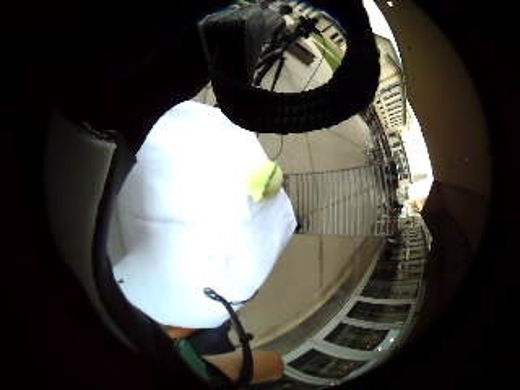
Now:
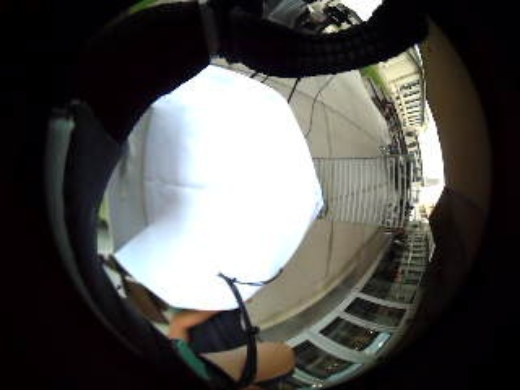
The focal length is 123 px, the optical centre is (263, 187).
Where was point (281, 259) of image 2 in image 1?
[258, 281]
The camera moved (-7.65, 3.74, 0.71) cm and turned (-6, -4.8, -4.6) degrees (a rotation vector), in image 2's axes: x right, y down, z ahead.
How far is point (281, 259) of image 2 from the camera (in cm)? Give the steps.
Same point in image 1: (258, 281)
Lens distortion: too large to triangulate
Depth ≈ 40.2 cm
